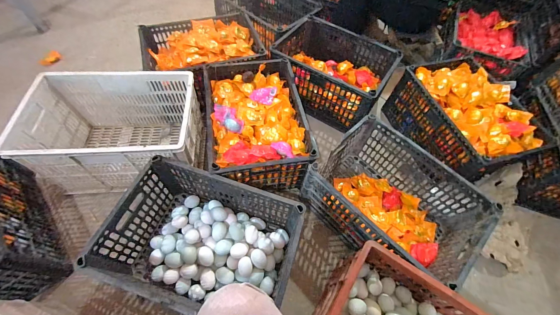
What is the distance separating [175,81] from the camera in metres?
0.836

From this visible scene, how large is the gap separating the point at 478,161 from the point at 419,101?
0.298m

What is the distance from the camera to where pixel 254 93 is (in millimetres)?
850

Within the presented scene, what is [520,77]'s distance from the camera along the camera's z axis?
101.6 cm

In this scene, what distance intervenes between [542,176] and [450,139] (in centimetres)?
32.7

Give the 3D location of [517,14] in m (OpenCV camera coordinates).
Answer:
(1.192, -0.717, 1.220)

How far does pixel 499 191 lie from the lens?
0.880 meters

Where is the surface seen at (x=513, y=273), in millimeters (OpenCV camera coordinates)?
(741, 367, 772)

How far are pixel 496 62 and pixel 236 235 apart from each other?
4.155 ft

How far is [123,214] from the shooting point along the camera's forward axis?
60.5cm

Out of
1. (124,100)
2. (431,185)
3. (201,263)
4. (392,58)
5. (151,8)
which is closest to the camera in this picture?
(201,263)

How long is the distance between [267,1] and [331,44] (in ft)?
1.744

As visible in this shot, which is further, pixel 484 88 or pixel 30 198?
pixel 484 88

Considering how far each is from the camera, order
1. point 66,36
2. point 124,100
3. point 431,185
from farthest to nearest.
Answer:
point 66,36 > point 124,100 > point 431,185

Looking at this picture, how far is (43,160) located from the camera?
0.654 metres

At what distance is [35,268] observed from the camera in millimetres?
641

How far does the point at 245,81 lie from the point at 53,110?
62.9cm

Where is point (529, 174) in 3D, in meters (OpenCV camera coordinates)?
(0.873, 0.060, 0.850)

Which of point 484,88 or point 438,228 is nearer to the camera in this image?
point 438,228

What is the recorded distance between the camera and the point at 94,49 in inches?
46.37

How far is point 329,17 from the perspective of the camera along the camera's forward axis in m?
1.211

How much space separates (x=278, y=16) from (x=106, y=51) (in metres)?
0.889
